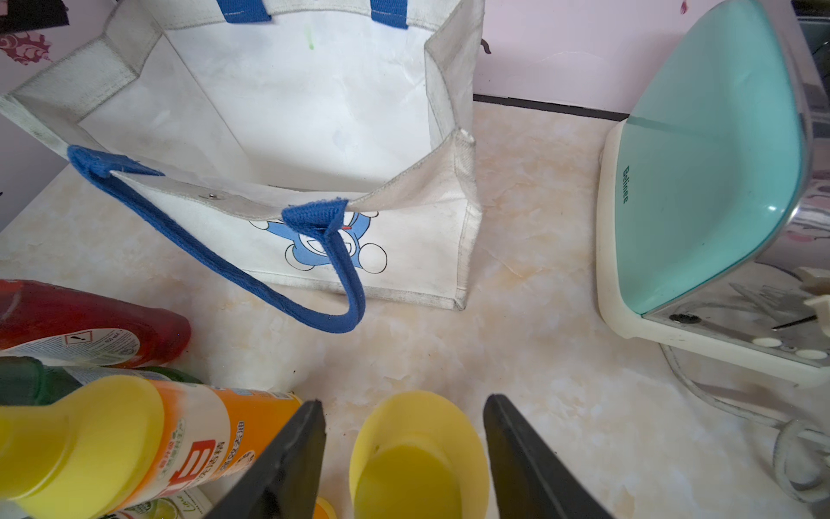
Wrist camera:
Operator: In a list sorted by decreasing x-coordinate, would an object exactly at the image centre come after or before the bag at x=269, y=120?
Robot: Before
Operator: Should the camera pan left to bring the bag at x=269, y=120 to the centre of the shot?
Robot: Yes
